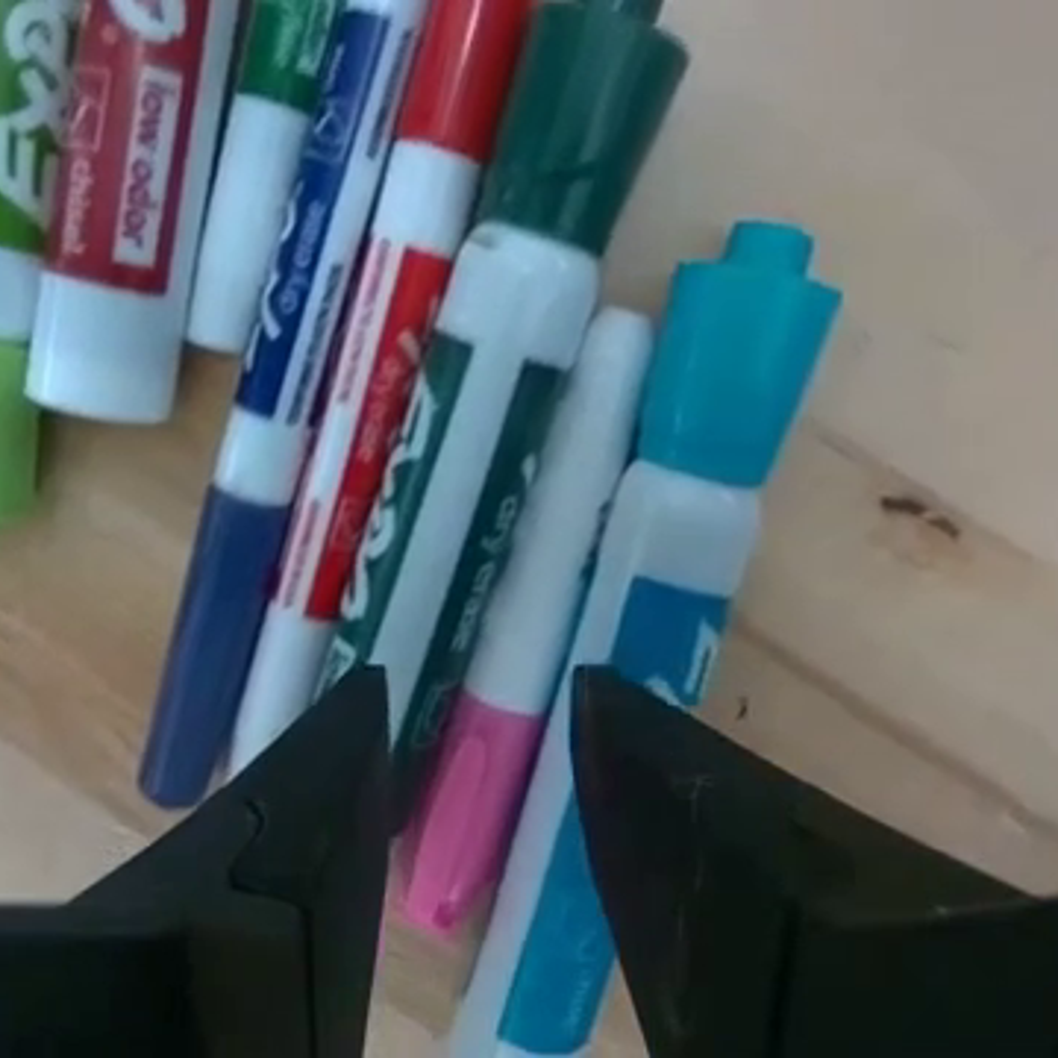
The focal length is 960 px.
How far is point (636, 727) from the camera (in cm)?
8.7
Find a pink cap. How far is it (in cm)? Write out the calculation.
Pixel: (459, 836)
Endpoints: (424, 803), (513, 833)
Size in pixels = √((513 - 424)² + (833 - 803)²) = 94 px
Physical size ≈ 1.2 cm
Distance = focal length · physical size / size in pixels = 960 · 1.2 / 94 = 12.3 cm
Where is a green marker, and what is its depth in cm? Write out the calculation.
Pixel: (603, 63)
Endpoints: (421, 372), (551, 419)
Size in pixels = √((551 - 421)² + (419 - 372)²) = 138 px
Physical size ≈ 1.6 cm
Distance = focal length · physical size / size in pixels = 960 · 1.6 / 138 = 11.1 cm
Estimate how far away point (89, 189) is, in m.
0.113
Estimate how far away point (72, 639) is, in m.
0.142
